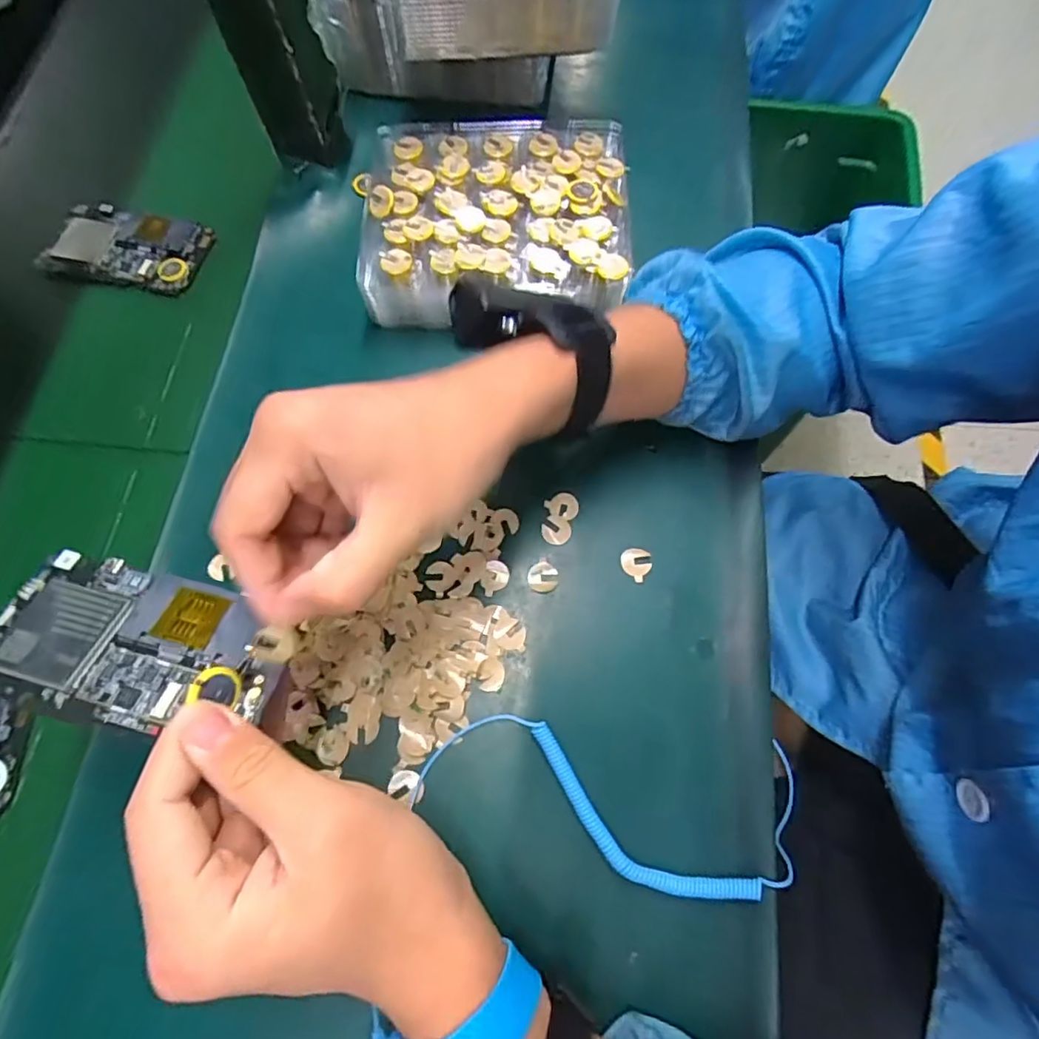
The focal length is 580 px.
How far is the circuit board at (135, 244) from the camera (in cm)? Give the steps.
Edge pixels: (34, 262), (215, 234)
Actual span ≈ 13.9 cm
Span in pixels = √((215 - 34)² + (262 - 234)²) = 183 px
Depth = focal length × actual span / span in pixels = 580 × 13.9 / 183 = 44.1 cm
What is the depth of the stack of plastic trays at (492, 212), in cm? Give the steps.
Edge pixels: (362, 224), (630, 224)
Actual span ≈ 18.6 cm
Span in pixels = 630 - 362 = 268 px
Depth = focal length × actual span / span in pixels = 580 × 18.6 / 268 = 40.3 cm
